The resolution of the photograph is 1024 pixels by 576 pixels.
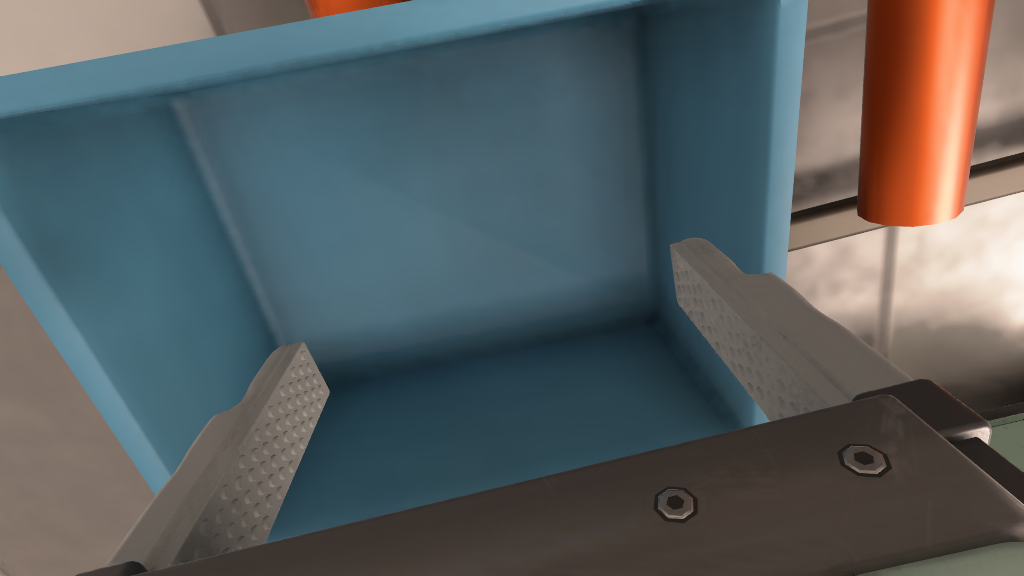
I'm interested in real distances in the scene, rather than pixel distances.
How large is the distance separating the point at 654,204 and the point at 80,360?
28.2 cm

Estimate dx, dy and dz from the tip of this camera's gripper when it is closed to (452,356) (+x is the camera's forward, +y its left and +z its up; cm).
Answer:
(19.0, 3.4, -3.6)

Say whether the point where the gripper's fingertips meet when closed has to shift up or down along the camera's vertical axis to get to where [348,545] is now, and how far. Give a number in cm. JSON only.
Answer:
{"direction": "down", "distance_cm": 2.2}

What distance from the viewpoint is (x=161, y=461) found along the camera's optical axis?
8.14 inches

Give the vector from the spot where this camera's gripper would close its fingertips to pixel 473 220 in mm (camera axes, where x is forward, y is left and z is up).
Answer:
(152, 17, 51)

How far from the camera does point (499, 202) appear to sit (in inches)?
11.86

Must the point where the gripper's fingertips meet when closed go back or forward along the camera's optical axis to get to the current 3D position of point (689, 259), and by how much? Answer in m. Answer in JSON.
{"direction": "back", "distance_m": 0.019}

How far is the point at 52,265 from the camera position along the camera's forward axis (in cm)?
17.3

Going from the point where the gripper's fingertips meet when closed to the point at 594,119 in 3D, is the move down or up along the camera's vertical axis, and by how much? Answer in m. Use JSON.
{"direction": "up", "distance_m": 0.106}

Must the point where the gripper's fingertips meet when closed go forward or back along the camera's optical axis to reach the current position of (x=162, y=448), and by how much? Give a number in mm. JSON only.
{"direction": "forward", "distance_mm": 56}

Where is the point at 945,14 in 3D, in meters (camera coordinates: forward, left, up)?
(0.277, -0.239, 0.151)

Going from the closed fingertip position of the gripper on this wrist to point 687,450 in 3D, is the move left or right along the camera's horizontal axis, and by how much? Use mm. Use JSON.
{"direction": "right", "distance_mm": 28}

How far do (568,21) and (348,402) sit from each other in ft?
0.835

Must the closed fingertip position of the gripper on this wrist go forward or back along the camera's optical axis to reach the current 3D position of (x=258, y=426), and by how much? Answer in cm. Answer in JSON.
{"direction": "back", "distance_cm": 3.4}

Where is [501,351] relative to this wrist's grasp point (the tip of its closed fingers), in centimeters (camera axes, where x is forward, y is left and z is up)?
(18.8, 0.1, -3.3)

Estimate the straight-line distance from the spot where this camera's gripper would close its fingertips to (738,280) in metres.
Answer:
0.070

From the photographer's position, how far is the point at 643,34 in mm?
266

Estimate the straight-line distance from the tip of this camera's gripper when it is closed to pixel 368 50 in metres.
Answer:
0.099

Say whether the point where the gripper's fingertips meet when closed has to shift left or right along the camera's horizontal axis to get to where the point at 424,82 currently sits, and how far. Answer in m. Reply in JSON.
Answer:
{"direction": "left", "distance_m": 0.041}

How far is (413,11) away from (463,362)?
0.756 feet
